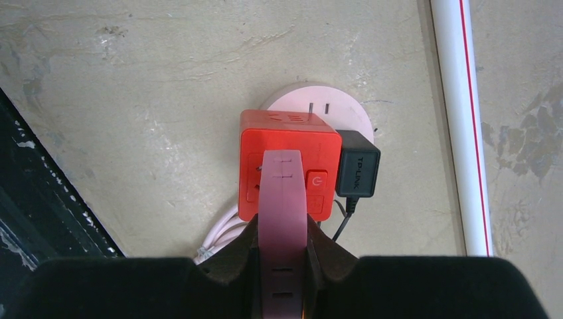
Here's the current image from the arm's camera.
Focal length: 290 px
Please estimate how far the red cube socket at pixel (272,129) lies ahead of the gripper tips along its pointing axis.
1.6 inches
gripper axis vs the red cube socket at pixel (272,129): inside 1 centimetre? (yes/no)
No
